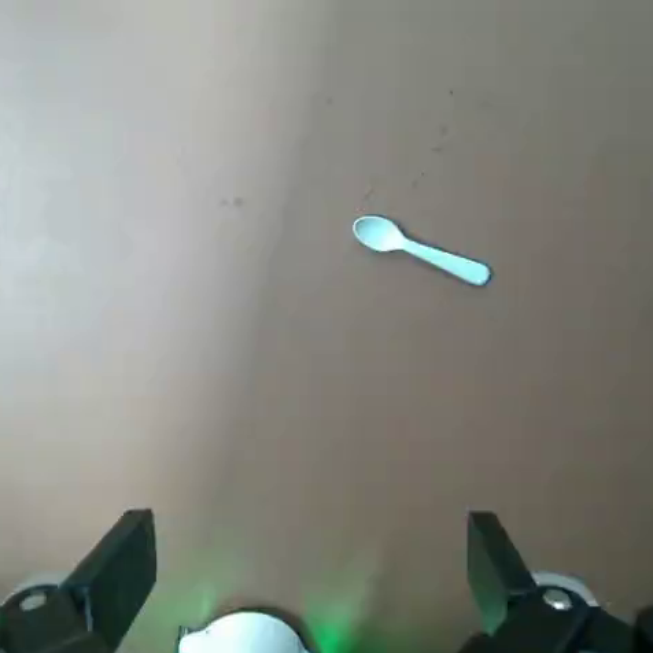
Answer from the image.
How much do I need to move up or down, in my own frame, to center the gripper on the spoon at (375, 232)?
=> 111 millimetres up relative to the gripper axis.
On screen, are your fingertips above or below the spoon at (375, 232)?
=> In the 2D image, the fingertips are below the spoon at (375, 232).
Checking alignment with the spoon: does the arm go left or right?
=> It's right for the spoon.
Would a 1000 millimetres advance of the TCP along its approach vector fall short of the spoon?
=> Nope
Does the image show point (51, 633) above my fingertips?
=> Nope.
